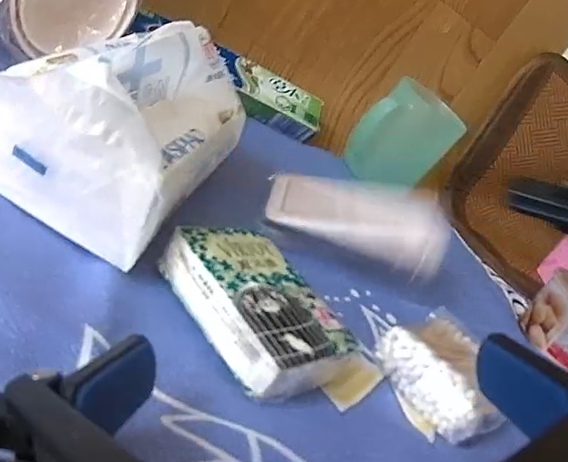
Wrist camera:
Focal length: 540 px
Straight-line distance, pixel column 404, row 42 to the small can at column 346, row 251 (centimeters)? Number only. No small can in this image
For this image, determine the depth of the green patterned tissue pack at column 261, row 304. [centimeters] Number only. 20.1
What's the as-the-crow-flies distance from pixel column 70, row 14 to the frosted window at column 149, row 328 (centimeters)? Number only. Not in frame
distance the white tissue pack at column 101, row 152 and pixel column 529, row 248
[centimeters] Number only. 59.0
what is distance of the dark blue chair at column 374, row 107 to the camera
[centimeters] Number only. Not found
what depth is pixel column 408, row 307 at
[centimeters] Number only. 32.2
